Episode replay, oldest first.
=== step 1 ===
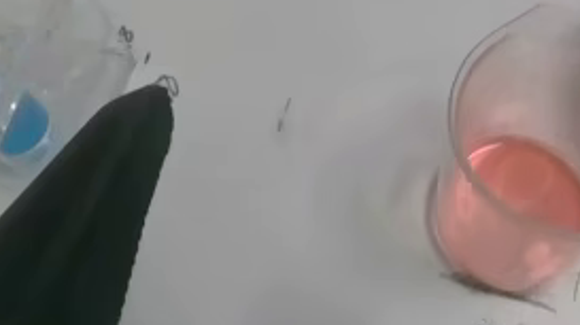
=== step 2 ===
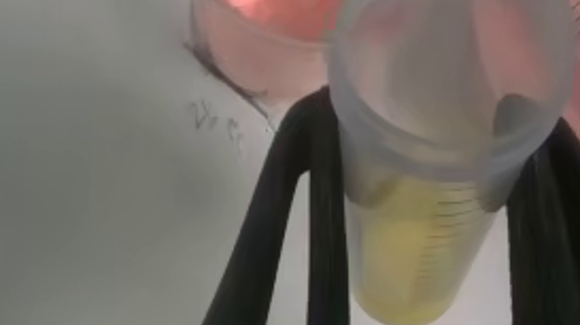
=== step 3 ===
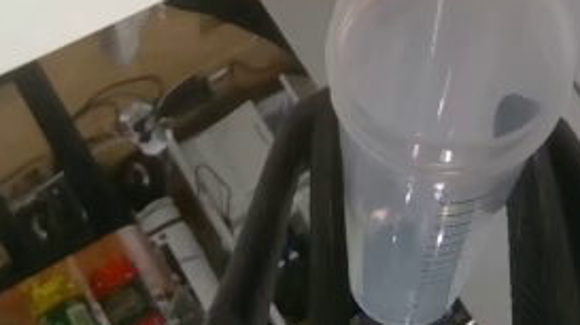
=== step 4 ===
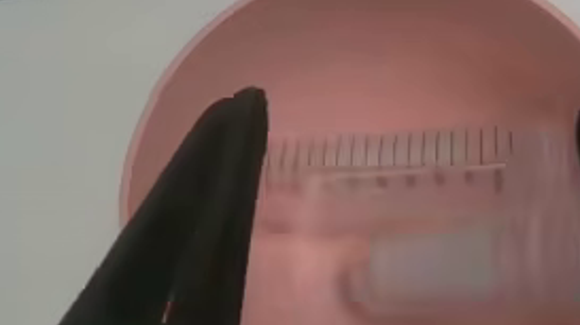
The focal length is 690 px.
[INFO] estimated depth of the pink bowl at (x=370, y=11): 22.9 cm
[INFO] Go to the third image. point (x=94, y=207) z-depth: 82.4 cm
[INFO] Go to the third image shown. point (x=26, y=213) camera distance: 81.4 cm
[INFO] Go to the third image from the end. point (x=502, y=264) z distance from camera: 30.8 cm
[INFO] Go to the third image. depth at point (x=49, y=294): 77.7 cm
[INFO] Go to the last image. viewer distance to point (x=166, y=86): 21.6 cm
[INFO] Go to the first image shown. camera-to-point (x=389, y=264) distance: 30.7 cm
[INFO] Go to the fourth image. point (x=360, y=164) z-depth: 25.1 cm
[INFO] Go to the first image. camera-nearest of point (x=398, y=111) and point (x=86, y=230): Point (x=86, y=230)
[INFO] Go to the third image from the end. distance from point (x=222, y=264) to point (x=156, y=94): 7.7 cm
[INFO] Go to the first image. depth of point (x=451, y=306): 29.7 cm
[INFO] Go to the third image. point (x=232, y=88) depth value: 206.5 cm
